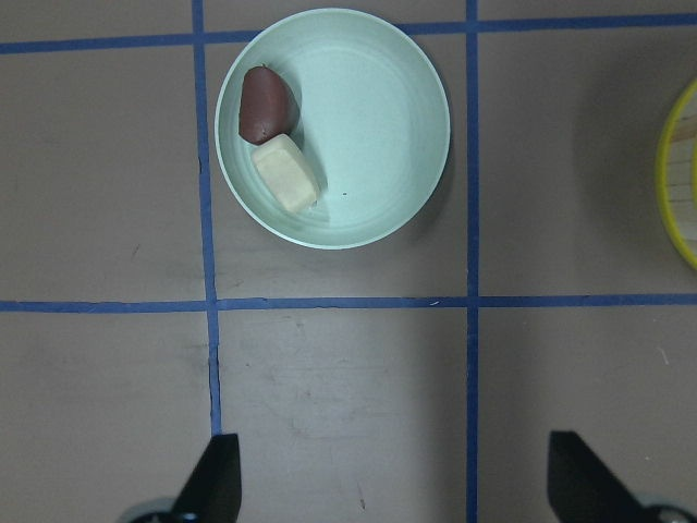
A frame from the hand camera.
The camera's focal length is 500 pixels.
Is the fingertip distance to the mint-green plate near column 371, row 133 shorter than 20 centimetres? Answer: No.
